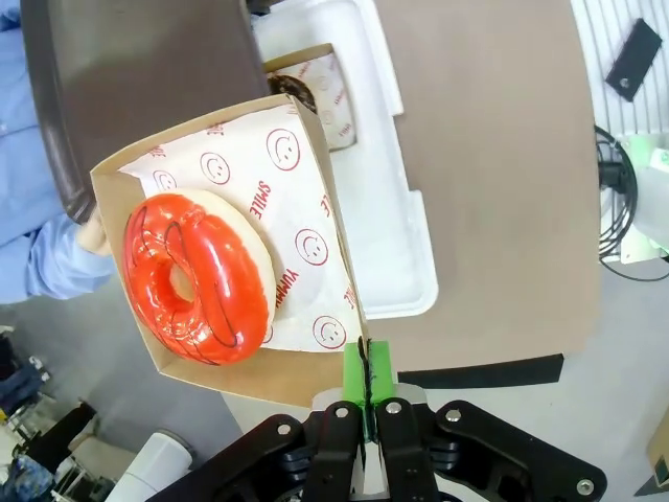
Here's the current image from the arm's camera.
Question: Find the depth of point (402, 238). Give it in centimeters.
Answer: approx. 49.6 centimeters

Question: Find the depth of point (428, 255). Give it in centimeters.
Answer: approx. 49.1 centimeters

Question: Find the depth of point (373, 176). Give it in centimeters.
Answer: approx. 47.0 centimeters

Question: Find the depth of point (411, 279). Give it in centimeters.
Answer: approx. 51.5 centimeters

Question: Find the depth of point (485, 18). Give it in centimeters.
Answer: approx. 38.6 centimeters

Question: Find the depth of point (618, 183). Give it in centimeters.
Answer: approx. 49.8 centimeters

